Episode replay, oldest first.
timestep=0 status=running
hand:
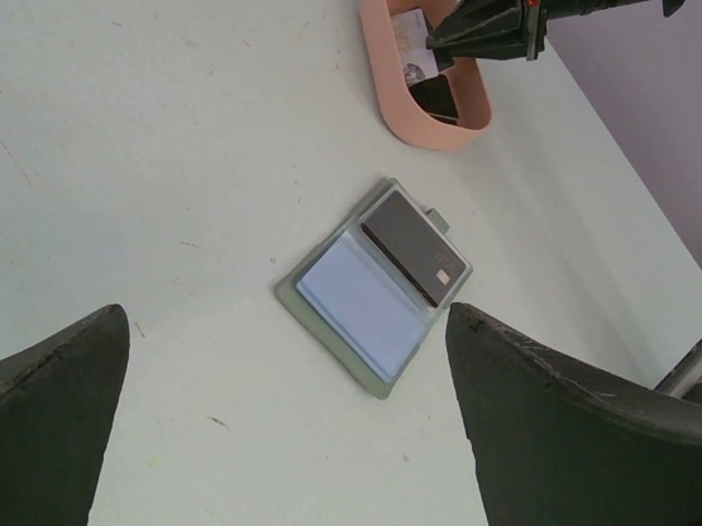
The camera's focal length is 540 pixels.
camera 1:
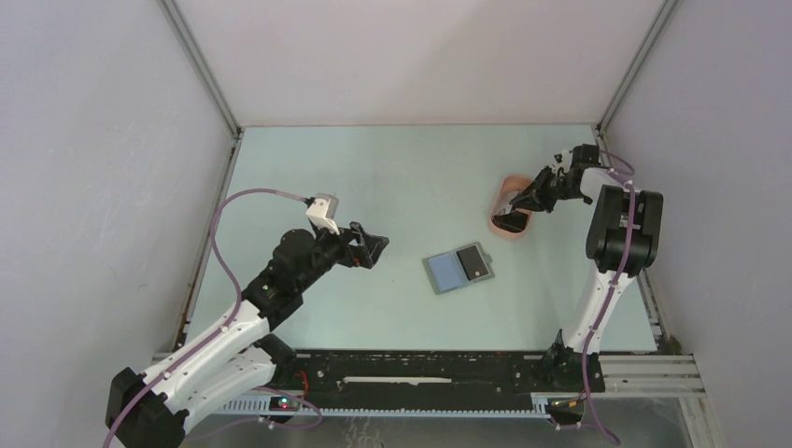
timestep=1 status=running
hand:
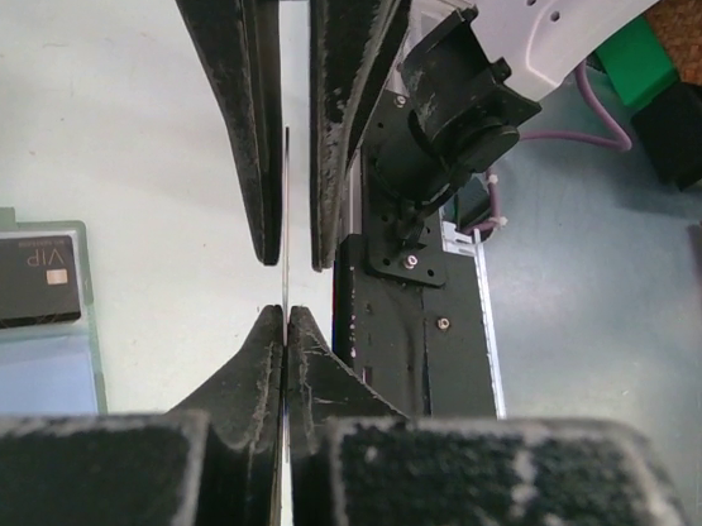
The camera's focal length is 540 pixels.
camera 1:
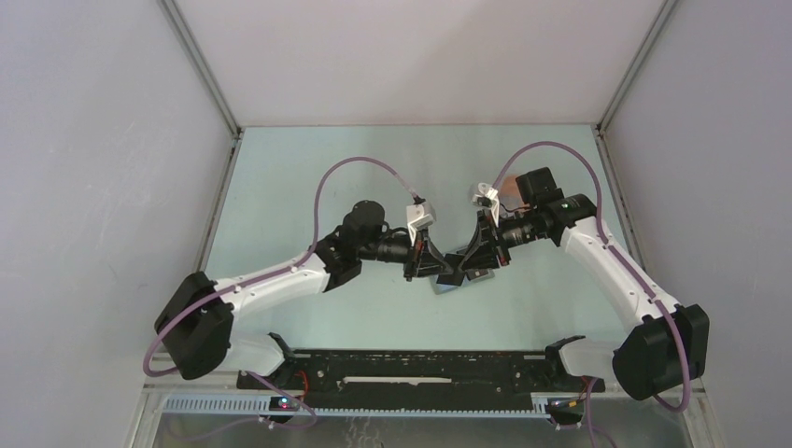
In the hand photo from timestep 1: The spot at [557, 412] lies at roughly 451 mm from the camera.
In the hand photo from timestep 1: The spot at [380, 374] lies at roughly 388 mm from the camera.
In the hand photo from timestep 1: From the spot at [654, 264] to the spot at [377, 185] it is 337 mm.
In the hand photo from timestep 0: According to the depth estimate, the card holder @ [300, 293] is 372 mm from the camera.
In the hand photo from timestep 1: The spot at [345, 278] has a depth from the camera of 415 mm.
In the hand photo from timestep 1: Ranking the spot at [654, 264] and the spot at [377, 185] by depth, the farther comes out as the spot at [654, 264].
